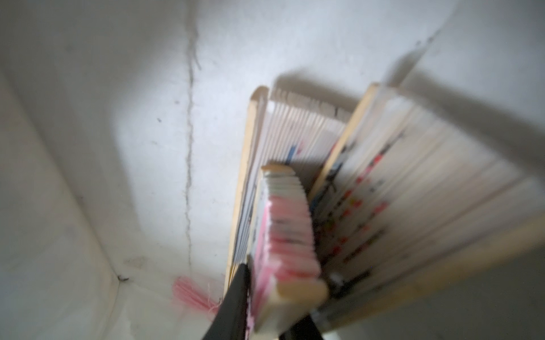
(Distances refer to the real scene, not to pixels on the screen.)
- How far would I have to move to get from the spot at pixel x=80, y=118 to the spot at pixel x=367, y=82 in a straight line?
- About 11 cm.
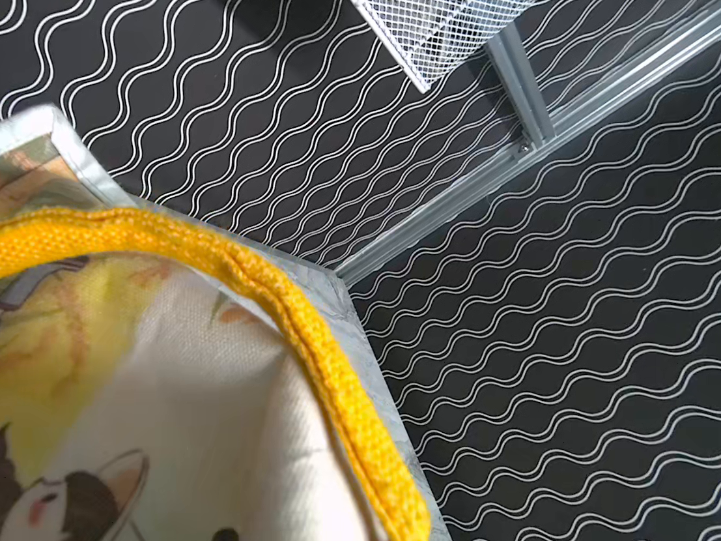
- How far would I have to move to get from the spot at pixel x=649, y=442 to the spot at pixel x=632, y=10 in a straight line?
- About 53 cm.
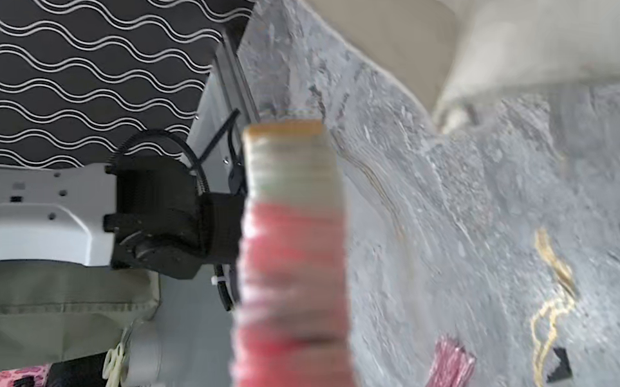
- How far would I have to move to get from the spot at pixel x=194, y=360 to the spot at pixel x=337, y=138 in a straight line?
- About 39 cm.
